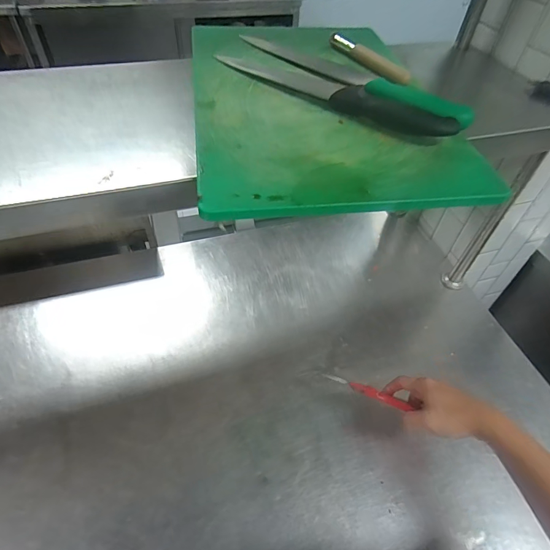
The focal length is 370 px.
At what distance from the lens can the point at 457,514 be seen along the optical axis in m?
0.531

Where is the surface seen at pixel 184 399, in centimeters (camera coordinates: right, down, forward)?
(-14.7, 20.2, 60.8)

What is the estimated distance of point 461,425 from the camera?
17.99 inches

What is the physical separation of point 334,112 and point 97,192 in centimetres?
28.8

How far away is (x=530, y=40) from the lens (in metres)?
0.595

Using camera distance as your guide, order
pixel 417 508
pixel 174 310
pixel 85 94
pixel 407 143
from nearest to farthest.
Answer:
pixel 407 143 < pixel 85 94 < pixel 417 508 < pixel 174 310

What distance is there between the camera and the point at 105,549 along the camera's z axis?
471 millimetres

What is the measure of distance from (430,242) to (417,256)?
76 mm

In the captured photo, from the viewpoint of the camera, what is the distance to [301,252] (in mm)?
842

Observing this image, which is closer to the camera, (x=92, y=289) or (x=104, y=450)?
(x=104, y=450)

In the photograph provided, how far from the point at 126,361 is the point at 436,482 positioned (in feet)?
1.749

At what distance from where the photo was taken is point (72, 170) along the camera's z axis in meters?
0.377

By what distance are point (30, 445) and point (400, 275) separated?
0.732 m

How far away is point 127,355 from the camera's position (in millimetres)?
664

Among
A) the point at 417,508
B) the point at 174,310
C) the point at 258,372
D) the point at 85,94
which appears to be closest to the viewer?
the point at 85,94

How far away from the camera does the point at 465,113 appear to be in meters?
0.425

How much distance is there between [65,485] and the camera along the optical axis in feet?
1.704

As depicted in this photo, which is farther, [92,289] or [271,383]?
[92,289]

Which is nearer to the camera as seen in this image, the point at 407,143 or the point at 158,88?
the point at 407,143

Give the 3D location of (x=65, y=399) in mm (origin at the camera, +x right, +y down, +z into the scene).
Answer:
(-334, 198, 598)

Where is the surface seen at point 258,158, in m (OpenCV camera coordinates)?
(-0.017, -0.117, 0.376)

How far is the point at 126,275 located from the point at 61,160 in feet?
1.388

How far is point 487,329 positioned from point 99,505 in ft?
2.386
